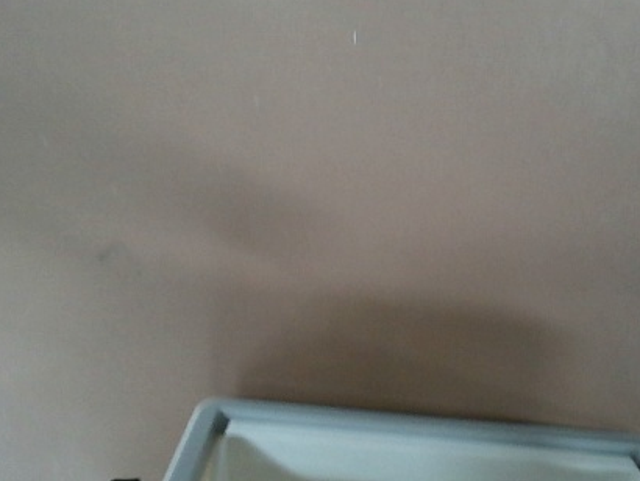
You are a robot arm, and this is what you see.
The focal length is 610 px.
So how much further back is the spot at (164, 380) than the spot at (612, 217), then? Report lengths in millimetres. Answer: 69 mm
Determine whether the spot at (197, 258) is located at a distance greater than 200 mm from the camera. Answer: Yes
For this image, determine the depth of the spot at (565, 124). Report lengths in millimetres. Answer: 302 mm
